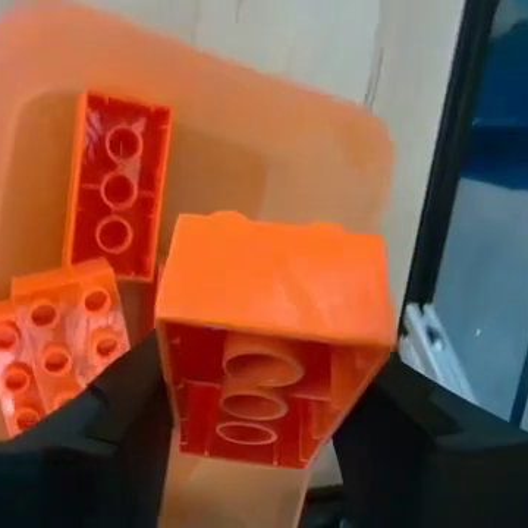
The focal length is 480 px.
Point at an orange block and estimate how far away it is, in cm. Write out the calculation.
Pixel: (276, 294)
Endpoints: (158, 329), (388, 355)
Size in pixels = √((388 - 158)² + (355 - 329)²) = 231 px
Real size ≈ 3.2 cm
Depth = focal length · real size / size in pixels = 480 · 3.2 / 231 = 6.6 cm
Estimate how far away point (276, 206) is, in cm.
22.7
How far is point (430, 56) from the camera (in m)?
0.243
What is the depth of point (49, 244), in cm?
19.2
